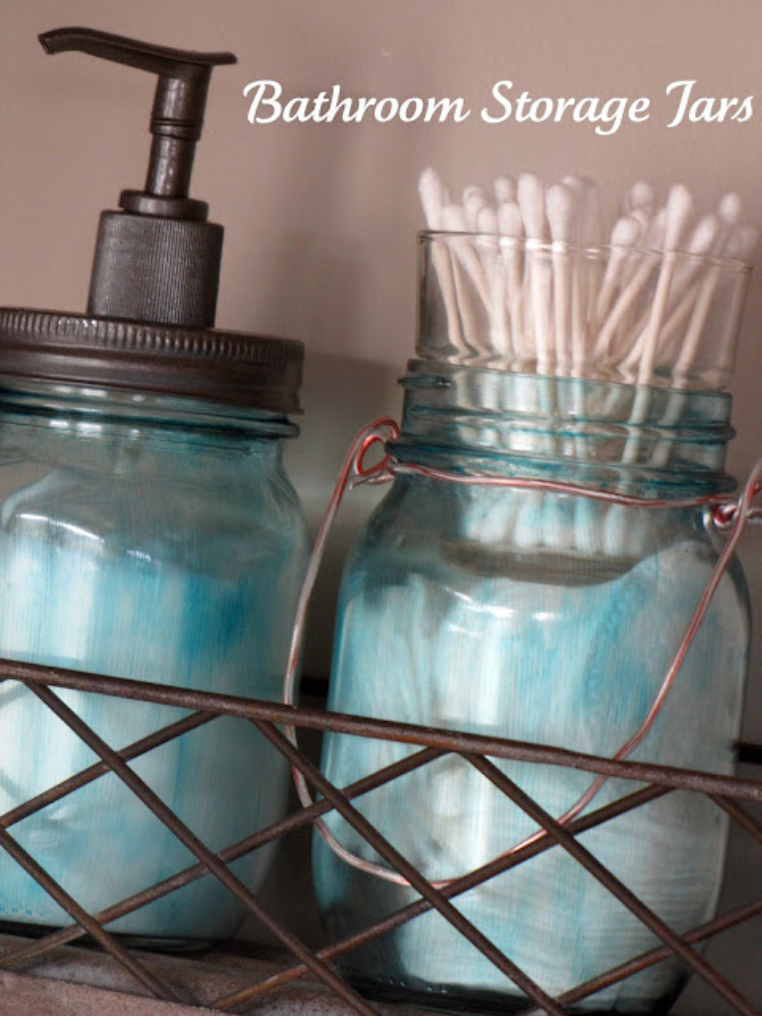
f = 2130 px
1. Tell me the distance from the viewpoint to point (589, 797). No need to be exact. Reply in plain English.
Its depth is about 42 centimetres.
2. How much distance separates the camera from the glass jar neck at (565, 431)? No need to be exact. Reply in plain English.
Around 43 centimetres.
3. If I'm looking through this camera, how far away is the pump nozzle at (164, 210)? No need to be exact. Reply in plain English.
About 46 centimetres.
4. Find the distance between point (472, 399) and the glass jar at (537, 678). No need to be exact. Reply in plain English.
I'd say 6 centimetres.
5. From the camera, how far is the glass jar at (537, 678)? No need to be exact. Reply in plain English.
Somewhere near 43 centimetres.
6. Tell me the distance from the viewpoint to point (472, 399). No need to be exact. Reply in plain English.
Point (472, 399) sits about 44 centimetres away.
